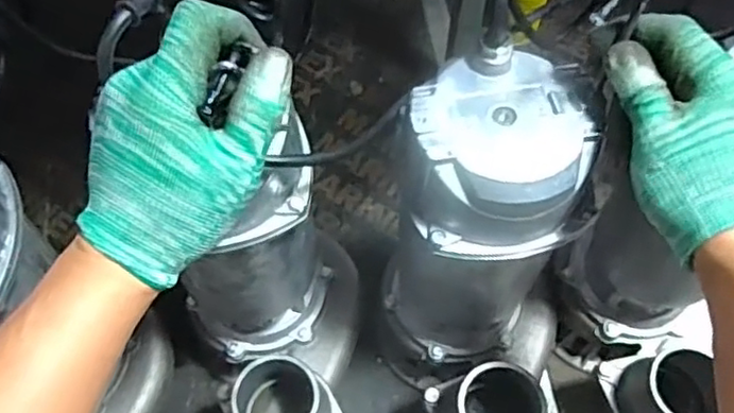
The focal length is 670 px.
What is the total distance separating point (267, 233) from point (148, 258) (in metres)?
0.123

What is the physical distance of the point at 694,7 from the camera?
58.2 centimetres

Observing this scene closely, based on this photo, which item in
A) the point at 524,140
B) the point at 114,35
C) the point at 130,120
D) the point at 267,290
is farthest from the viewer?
the point at 267,290

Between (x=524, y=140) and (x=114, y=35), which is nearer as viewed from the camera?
(x=114, y=35)

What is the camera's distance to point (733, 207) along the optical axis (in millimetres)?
333

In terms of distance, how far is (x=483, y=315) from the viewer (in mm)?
577

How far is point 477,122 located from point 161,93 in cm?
19.0

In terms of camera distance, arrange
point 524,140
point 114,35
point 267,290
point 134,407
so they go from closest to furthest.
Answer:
point 114,35 < point 524,140 < point 267,290 < point 134,407

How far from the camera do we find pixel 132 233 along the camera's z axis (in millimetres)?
326

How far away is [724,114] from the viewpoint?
337 millimetres

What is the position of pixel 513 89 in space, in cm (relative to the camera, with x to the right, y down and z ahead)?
(9.2, -7.3, 42.1)

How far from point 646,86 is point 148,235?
275mm

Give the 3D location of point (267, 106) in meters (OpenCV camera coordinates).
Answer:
(-0.046, -0.046, 0.315)

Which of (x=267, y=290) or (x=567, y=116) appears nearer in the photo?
(x=567, y=116)

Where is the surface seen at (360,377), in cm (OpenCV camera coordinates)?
(-0.7, 18.3, 70.8)

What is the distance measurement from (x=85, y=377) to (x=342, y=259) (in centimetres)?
39.2

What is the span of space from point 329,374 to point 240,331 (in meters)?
0.095

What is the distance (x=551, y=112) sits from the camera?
41.2cm

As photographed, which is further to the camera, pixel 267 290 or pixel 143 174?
pixel 267 290

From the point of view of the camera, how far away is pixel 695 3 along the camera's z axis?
57.7 cm

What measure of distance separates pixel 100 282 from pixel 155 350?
13.69 inches

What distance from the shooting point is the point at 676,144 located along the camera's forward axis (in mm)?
345

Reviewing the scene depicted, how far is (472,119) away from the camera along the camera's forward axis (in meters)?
0.411
